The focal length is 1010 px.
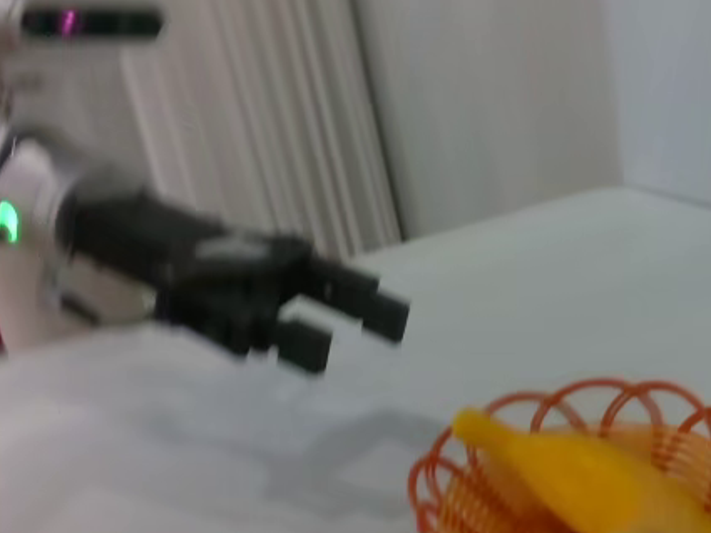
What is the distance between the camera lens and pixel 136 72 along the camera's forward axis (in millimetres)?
1683

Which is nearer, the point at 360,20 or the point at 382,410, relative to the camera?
the point at 382,410

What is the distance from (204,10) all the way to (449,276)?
111.6 cm

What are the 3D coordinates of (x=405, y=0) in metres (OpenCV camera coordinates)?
(0.076, -0.402, 1.543)

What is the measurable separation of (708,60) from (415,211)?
3.515 ft

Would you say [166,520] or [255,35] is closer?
[166,520]

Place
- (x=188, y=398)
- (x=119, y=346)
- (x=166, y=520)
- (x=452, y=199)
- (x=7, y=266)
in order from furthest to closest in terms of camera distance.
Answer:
(x=7, y=266), (x=452, y=199), (x=119, y=346), (x=188, y=398), (x=166, y=520)

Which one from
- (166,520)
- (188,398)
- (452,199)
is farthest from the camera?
(452,199)

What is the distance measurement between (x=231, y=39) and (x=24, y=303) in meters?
0.95

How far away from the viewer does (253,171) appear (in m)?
1.76

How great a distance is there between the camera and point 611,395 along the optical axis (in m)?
0.49

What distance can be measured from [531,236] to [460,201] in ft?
2.51

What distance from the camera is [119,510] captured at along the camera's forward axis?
0.49 metres

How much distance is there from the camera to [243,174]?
1.76 meters

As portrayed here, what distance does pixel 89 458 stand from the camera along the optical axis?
0.55 meters

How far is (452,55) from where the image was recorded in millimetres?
1422

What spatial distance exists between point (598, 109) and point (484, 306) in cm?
49.3

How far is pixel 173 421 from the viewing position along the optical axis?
57.5cm

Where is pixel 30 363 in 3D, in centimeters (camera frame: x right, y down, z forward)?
(-22.5, 6.8, 72.3)

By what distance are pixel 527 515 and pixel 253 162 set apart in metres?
1.41

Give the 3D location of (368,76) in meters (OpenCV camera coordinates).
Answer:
(0.024, -0.340, 1.817)

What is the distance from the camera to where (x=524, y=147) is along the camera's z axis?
1269 mm

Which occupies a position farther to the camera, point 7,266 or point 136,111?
point 7,266
